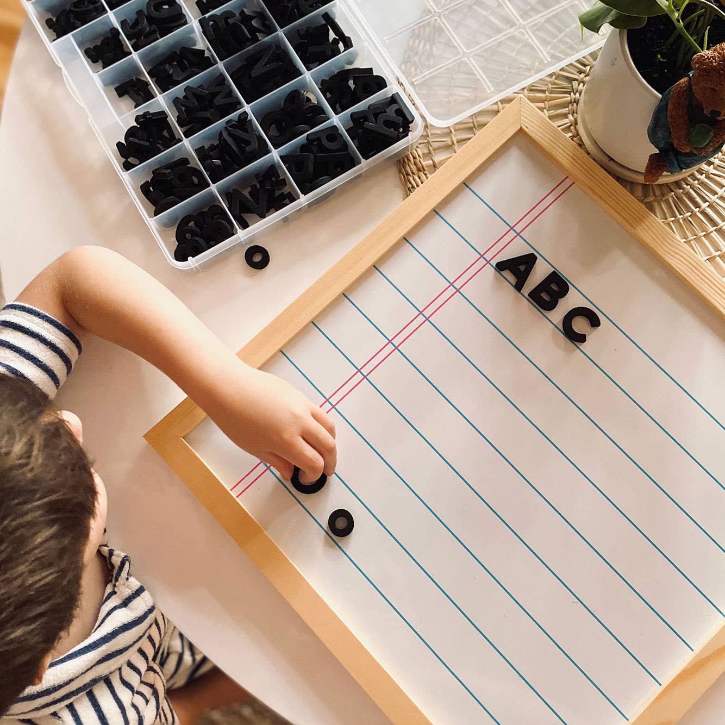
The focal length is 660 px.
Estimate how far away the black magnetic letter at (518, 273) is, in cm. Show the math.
Opposite edges: (537, 259), (512, 284)
Actual span ~ 3.2 cm
Span in the image = sqrt((537 - 512)**2 + (284 - 259)**2) = 35 px
Distance = focal length * actual span / span in the image = 660 * 3.2 / 35 = 60.3 cm
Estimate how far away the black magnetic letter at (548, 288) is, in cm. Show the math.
Opposite edges: (537, 306), (564, 278)
Actual span ~ 3.6 cm
Span in the image = sqrt((564 - 537)**2 + (306 - 278)**2) = 39 px
Distance = focal length * actual span / span in the image = 660 * 3.6 / 39 = 60.9 cm
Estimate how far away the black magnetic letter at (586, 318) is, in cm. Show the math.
Opposite edges: (593, 310), (567, 338)
Actual span ~ 3.5 cm
Span in the image = sqrt((593 - 567)**2 + (338 - 310)**2) = 38 px
Distance = focal length * actual span / span in the image = 660 * 3.5 / 38 = 60.8 cm
